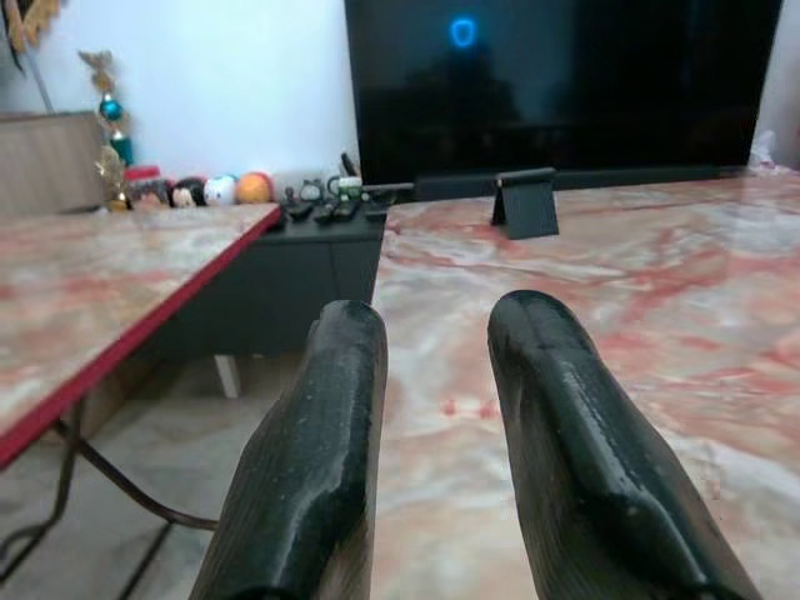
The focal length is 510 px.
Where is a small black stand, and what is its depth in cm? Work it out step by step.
Position in the image: (523, 196)
Endpoints: (521, 171), (525, 237)
Span in pixels = √((525 − 521)² + (237 − 171)²) = 66 px
Actual span ≈ 8.3 cm
Depth = focal length × actual span ÷ span in pixels = 510 × 8.3 ÷ 66 = 64.1 cm
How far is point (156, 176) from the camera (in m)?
1.457
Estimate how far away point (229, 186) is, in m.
1.535
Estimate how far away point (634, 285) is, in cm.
47.5
